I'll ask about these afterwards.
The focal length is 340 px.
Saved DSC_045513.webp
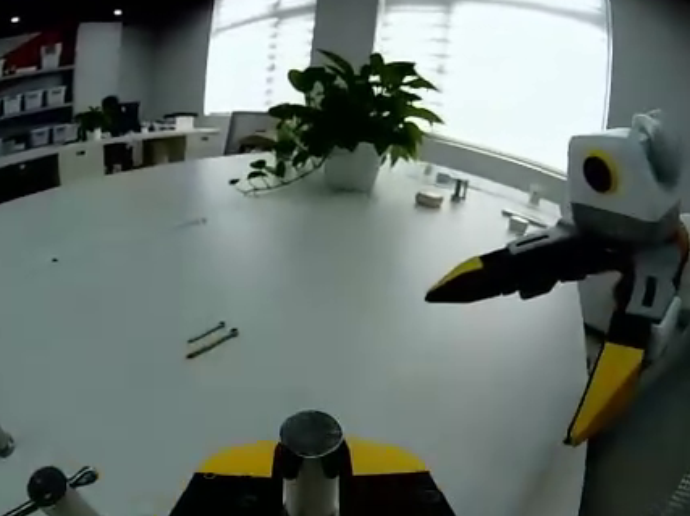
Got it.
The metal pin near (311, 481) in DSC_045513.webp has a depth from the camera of nine centimetres.
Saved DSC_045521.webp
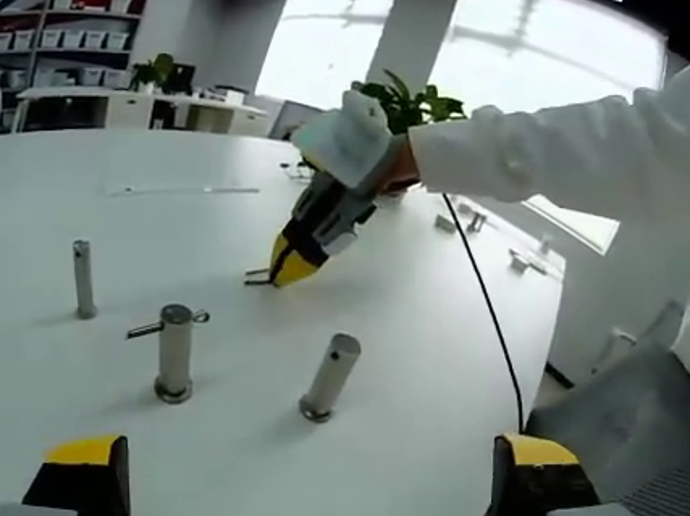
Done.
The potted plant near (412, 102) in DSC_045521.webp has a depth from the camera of eighty-seven centimetres.
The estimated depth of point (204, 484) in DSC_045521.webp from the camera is fourteen centimetres.
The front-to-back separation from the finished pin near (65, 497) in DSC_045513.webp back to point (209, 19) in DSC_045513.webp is three hundred thirty-five centimetres.
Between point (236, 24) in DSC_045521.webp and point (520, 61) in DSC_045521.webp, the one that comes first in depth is point (520, 61) in DSC_045521.webp.
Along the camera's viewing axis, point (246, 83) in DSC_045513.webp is three hundred thirty-three centimetres out.
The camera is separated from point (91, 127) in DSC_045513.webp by two hundred thirty-four centimetres.
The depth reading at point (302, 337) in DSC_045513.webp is twenty-eight centimetres.
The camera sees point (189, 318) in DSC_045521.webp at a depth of seventeen centimetres.
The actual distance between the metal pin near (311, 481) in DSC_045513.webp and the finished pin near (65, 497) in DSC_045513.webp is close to nine centimetres.
